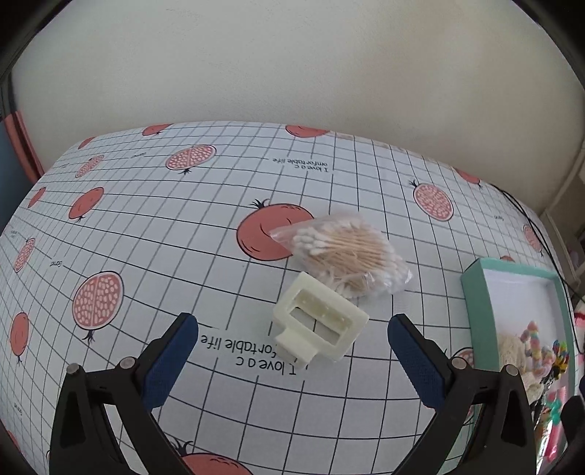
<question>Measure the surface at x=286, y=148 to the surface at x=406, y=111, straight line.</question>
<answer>23.3 cm.</answer>
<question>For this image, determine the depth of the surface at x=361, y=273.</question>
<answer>14.2 cm.</answer>
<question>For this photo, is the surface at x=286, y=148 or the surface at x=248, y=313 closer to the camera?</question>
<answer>The surface at x=248, y=313.</answer>
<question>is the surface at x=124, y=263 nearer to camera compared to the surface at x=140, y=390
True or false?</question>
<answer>False.</answer>
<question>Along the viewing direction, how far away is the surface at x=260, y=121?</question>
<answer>37.1 cm.</answer>
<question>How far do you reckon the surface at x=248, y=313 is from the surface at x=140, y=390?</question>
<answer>10.2 cm.</answer>
